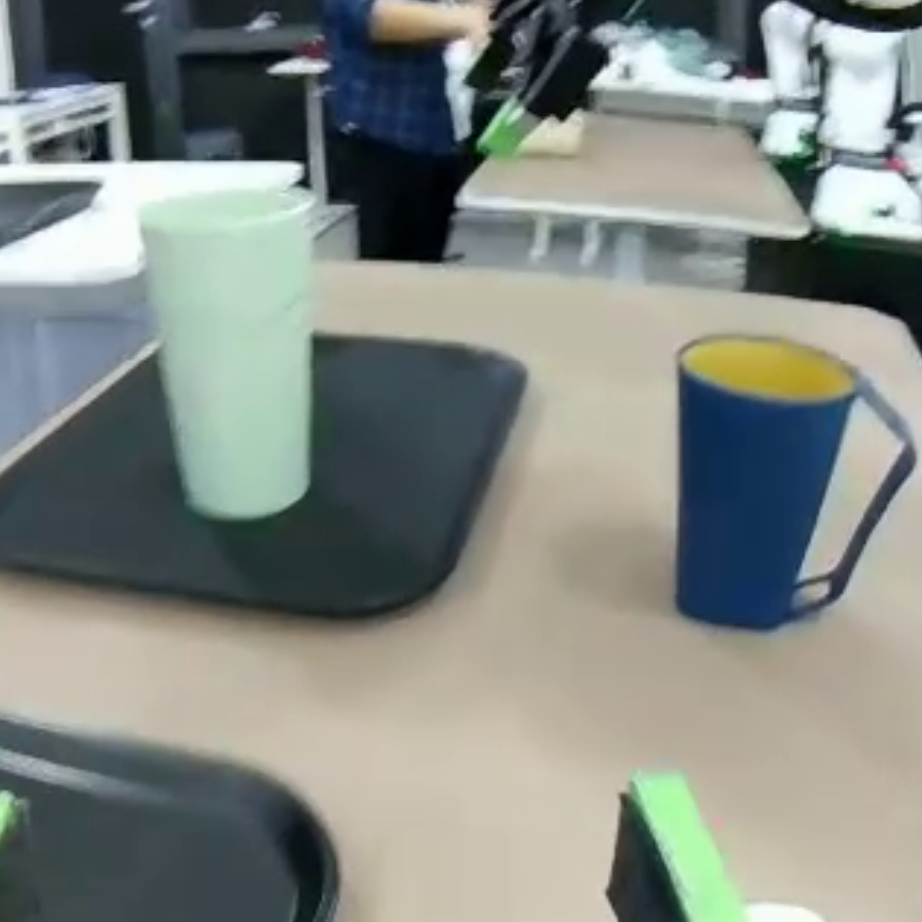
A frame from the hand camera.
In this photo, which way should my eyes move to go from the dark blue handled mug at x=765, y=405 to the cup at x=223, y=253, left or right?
left
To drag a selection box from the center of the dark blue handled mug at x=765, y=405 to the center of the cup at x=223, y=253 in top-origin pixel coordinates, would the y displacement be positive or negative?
negative
